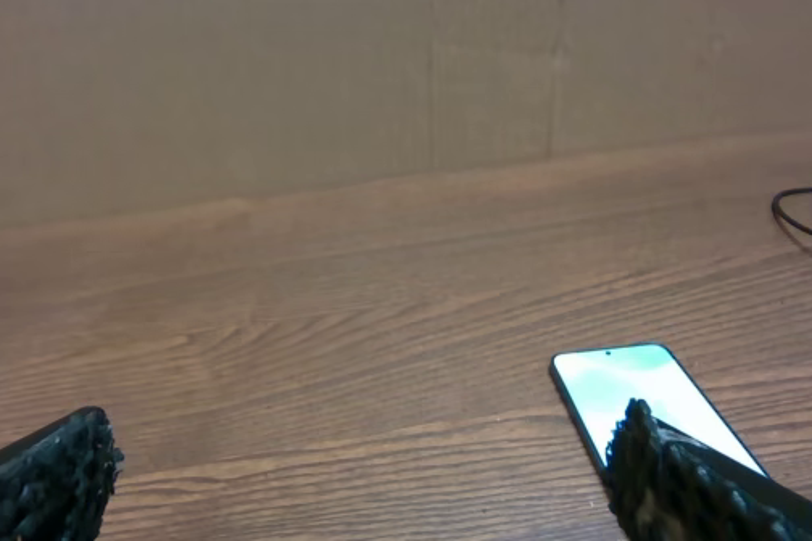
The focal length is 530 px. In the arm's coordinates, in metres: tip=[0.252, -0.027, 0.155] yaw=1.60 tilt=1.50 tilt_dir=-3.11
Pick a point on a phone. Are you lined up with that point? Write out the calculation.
Phone: pixel (604, 377)
Where the gripper would land, going straight down: below the image
Offset right in the image ≈ 0.131 m
Offset up in the image ≈ 0.169 m
Image right, in the arm's axes = (cos(yaw), sin(yaw)) = (cos(1.60), sin(1.60)) = (-0.029, 1.000)
Image up, in the arm's axes = (-sin(yaw), cos(yaw)) = (-1.000, -0.029)
Move = offset right × image right + offset up × image up = 0.131 × (-0.029, 1.000) + 0.169 × (-1.000, -0.029) = (-0.173, 0.126) m
Target = tip + move = (0.252, -0.027) + (-0.173, 0.126) = (0.079, 0.099) m
Length of the move = √((-0.173)² + 0.126²) = 0.214 m
Lined up (within 0.02 m)? 0.214 ≥ 0.02, so no
